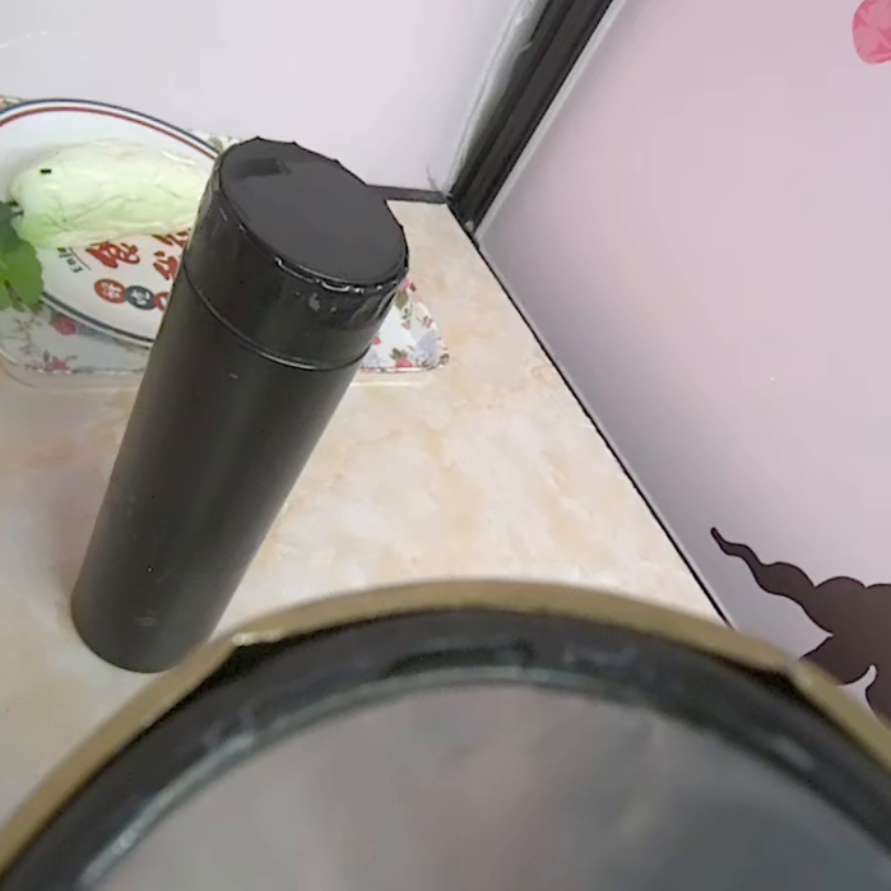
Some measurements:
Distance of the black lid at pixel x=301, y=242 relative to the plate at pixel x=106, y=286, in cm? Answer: ~30 cm
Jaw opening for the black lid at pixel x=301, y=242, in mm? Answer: 57 mm or so.
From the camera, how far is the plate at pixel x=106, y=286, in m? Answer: That's 0.49 m.
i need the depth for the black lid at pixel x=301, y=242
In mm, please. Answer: 246 mm from the camera.
